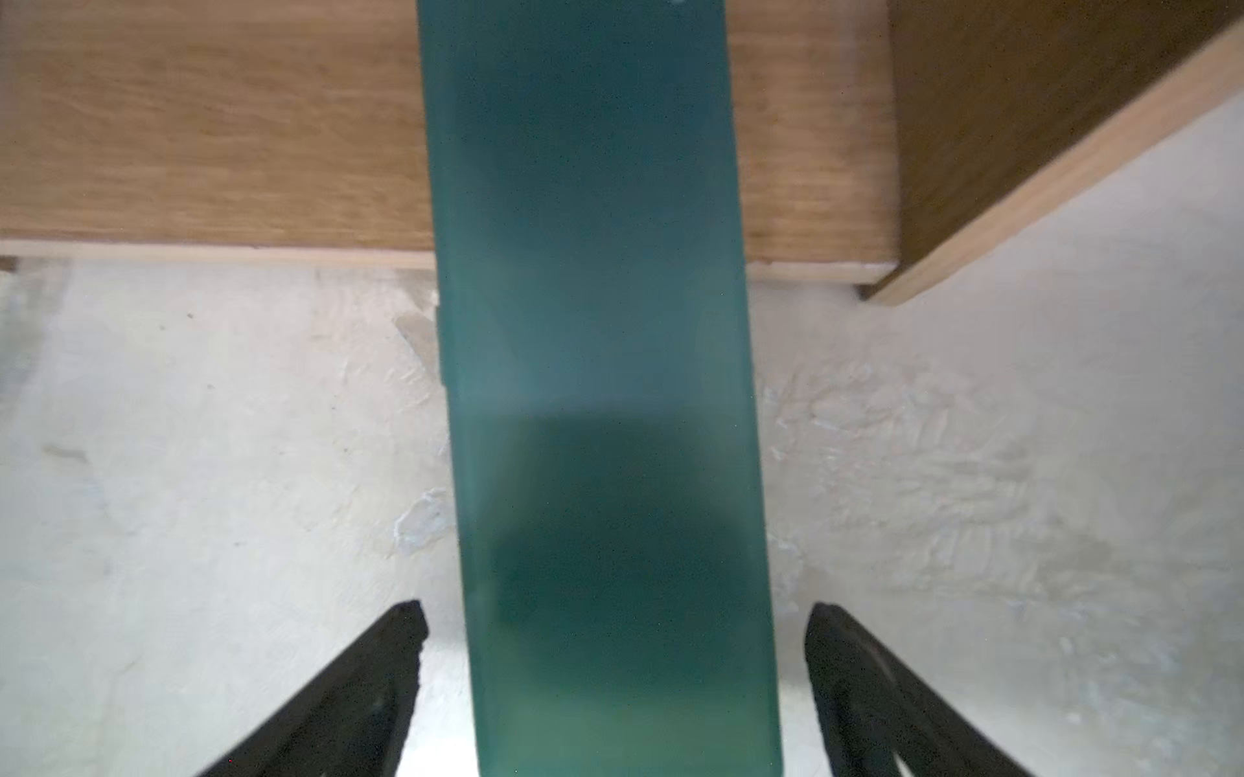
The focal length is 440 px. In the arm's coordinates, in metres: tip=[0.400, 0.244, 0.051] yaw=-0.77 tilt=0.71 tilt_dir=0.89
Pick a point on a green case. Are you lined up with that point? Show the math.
Green case: at (598, 354)
Spot straight below the gripper: (617, 636)
Offset right in the picture ≈ -0.003 m
Offset up in the picture ≈ 0.055 m
Picture right, in the arm's axes = (cos(yaw), sin(yaw)) = (cos(-0.77), sin(-0.77)) = (0.718, -0.696)
Picture up, in the arm's axes = (-sin(yaw), cos(yaw)) = (0.696, 0.718)
Move = offset right * picture right + offset up * picture up = -0.003 * (0.718, -0.696) + 0.055 * (0.696, 0.718) = (0.036, 0.042) m
Target = tip + move = (0.400, 0.244) + (0.036, 0.042) = (0.436, 0.286) m
Distance to move = sqrt(0.036^2 + 0.042^2) = 0.055 m
Lined up (within 0.02 m)? 0.055 >= 0.02, so no
